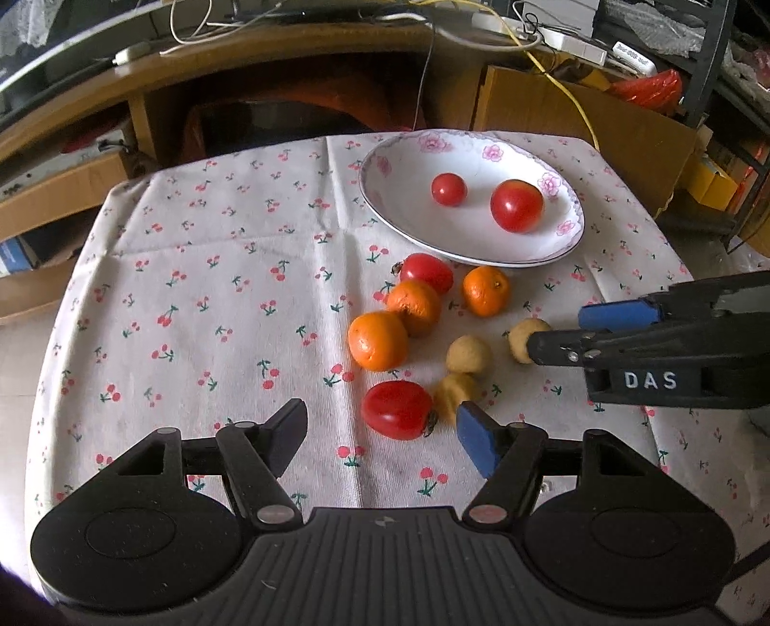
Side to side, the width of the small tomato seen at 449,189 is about 2.9 cm.
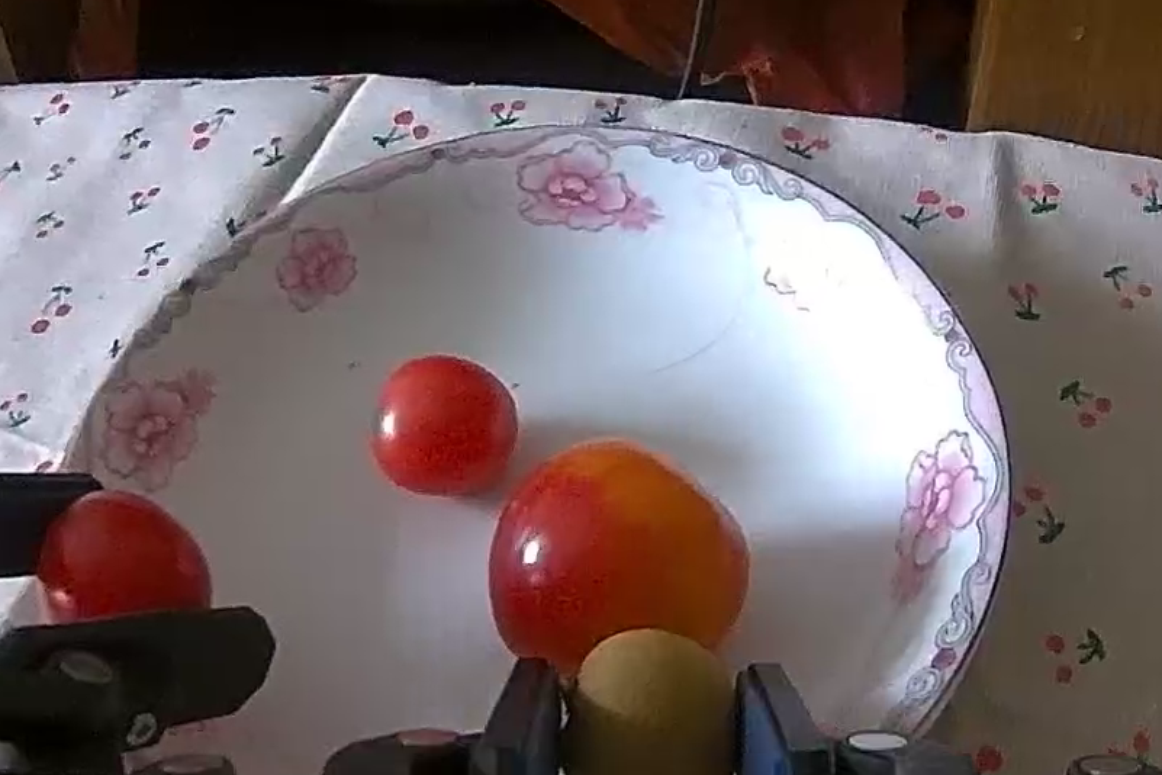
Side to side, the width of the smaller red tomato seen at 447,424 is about 2.9 cm.
